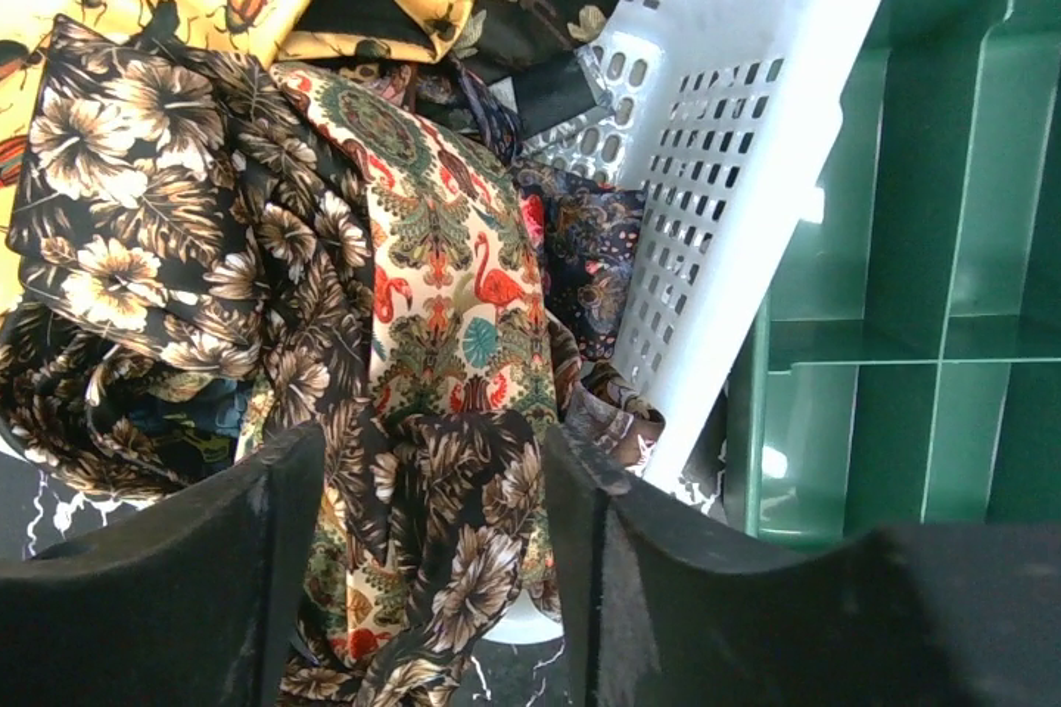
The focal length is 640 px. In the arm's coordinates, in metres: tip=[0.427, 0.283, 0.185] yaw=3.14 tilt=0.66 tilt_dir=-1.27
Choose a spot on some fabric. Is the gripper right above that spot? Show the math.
Fabric: pixel (590, 212)
Going straight down, the gripper lands at: (462, 391)
Gap right in the picture ≈ 0.032 m
Gap up in the picture ≈ 0.049 m
Picture right, in the arm's axes = (cos(yaw), sin(yaw)) = (cos(3.14), sin(3.14)) = (-1.000, 0.002)
Picture up, in the arm's axes = (-sin(yaw), cos(yaw)) = (-0.002, -1.000)
Move = gap right * picture right + gap up * picture up = 0.032 * (-1.000, 0.002) + 0.049 * (-0.002, -1.000) = (-0.032, -0.049) m
Goal = tip + move = (0.427, 0.283) + (-0.032, -0.049) = (0.395, 0.234) m
Length of the move = sqrt((-0.032)^2 + (-0.049)^2) = 0.059 m
Lined up (within 0.02 m)? 0.059 >= 0.02, so no
